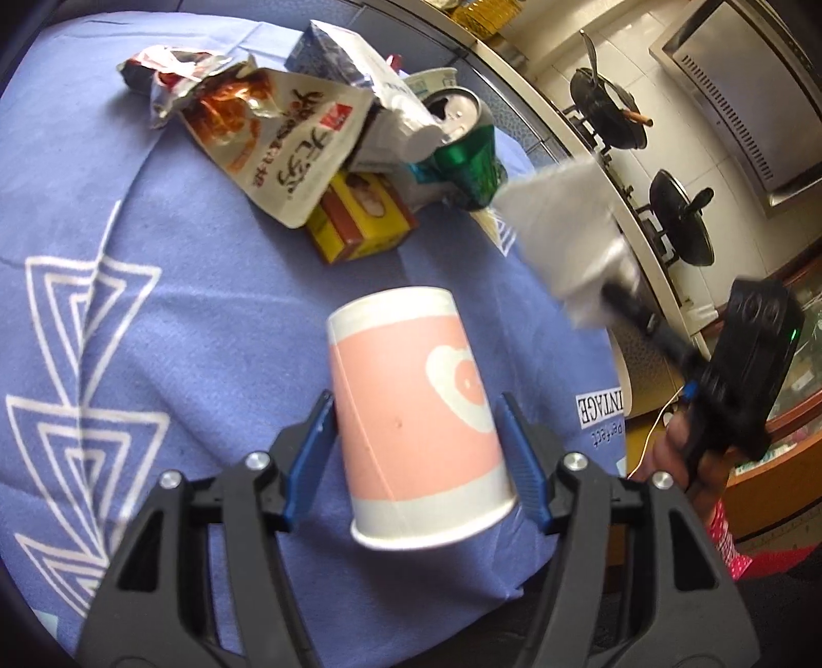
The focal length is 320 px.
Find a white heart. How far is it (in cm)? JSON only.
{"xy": [447, 387], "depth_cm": 10.1}
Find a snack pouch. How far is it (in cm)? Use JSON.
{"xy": [283, 139], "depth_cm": 13.0}
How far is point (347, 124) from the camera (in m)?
0.128
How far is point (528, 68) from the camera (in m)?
0.917
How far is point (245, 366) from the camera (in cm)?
11.7
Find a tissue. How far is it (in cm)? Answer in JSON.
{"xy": [565, 247], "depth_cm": 17.8}
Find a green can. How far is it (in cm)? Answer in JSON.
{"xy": [465, 154], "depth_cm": 17.8}
